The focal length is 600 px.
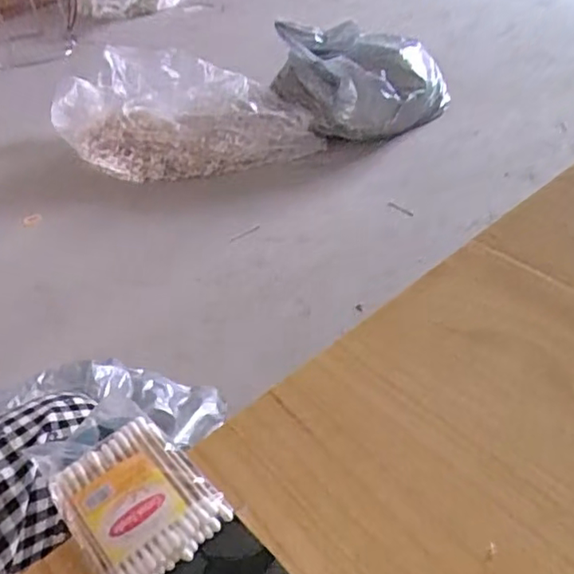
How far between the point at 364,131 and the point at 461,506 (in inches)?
45.88

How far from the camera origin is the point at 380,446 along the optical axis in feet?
1.030

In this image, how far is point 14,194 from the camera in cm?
152.7

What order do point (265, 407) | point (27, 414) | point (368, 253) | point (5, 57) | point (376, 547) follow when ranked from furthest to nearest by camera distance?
point (5, 57) → point (368, 253) → point (27, 414) → point (265, 407) → point (376, 547)

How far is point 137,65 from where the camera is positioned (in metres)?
1.309

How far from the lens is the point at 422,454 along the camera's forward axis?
1.016 ft

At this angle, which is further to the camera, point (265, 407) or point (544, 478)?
point (265, 407)

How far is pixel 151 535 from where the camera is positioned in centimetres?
27.3

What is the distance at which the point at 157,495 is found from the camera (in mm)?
286

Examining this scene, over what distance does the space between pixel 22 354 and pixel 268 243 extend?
58.7 centimetres

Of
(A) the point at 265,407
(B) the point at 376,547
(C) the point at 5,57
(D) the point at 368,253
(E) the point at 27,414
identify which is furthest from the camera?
(C) the point at 5,57

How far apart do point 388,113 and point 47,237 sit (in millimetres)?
805

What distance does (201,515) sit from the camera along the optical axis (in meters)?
0.281

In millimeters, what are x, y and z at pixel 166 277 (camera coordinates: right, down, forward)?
(-248, -19, 1233)

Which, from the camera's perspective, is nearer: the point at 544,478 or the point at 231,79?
the point at 544,478

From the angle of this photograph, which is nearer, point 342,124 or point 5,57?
point 342,124

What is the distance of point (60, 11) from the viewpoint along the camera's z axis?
2184 millimetres

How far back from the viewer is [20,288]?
4.312ft

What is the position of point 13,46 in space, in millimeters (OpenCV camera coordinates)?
(-872, -766, 1909)

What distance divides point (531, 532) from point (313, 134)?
115.1cm

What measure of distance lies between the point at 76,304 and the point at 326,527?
3.524ft

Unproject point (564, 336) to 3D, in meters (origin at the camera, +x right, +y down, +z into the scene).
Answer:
(0.171, 0.030, 0.369)

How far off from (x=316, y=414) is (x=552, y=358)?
14.6 cm
